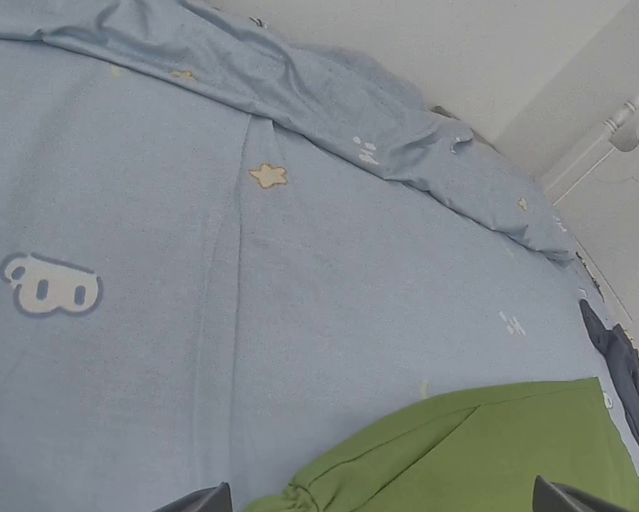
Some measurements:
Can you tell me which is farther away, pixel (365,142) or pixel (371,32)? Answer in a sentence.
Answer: Pixel (371,32) is further away.
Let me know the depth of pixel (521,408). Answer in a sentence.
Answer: The camera is 21.8 cm from pixel (521,408).
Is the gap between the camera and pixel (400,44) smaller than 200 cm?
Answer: yes
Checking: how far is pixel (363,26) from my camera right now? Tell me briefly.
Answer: Estimated at 119.5 cm.
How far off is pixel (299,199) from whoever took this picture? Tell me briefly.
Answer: Close to 29.0 cm.
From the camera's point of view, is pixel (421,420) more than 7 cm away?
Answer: yes
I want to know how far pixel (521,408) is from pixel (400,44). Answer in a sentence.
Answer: I get 143.8 cm.
